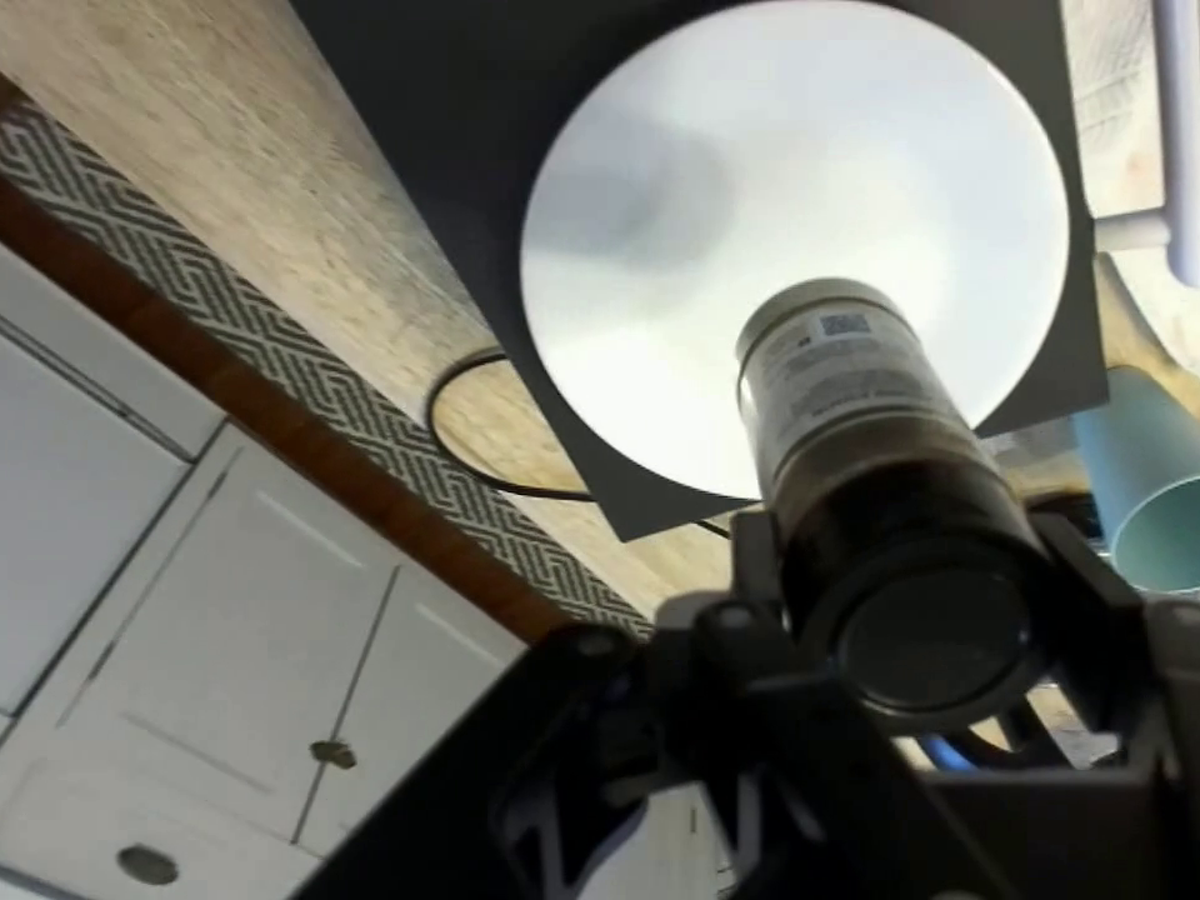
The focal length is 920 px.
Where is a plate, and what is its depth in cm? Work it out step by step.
Location: (808, 145)
Edges: (528, 326), (1050, 148)
Size in the image = √((1050 - 528)² + (326 - 148)²) = 552 px
True size ≈ 17.0 cm
Depth = focal length · true size / size in the image = 920 · 17.0 / 552 = 28.3 cm
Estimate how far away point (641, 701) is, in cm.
11.6
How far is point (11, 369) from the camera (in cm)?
126.7
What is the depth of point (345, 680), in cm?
155.9
